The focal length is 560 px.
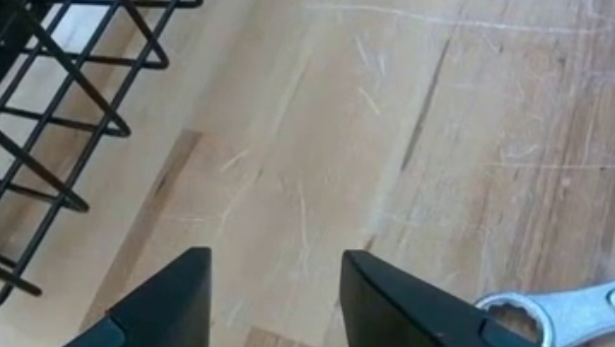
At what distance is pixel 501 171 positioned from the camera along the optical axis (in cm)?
17.2

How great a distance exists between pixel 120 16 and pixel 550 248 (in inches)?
9.16

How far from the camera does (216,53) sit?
0.24 m

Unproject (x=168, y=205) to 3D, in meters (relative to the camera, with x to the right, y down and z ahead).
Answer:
(-0.054, 0.013, 0.208)

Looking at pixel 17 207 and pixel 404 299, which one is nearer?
pixel 404 299

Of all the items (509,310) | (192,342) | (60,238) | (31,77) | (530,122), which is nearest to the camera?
(192,342)

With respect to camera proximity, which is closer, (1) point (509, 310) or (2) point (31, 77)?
(1) point (509, 310)

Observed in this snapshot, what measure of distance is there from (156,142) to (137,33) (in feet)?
0.25

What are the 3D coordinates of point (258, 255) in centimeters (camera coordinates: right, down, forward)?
(-1.7, 2.7, 18.3)

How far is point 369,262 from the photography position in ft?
0.33

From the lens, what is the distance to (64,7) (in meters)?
0.28

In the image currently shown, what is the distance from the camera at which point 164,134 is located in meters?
0.23

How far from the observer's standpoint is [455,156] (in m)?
0.18

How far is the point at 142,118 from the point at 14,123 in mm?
78

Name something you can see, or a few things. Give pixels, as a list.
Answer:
- wire basket (17, 123)

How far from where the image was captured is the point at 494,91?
0.19 m

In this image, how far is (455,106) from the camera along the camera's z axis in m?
0.19

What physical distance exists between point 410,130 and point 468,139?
0.02 metres
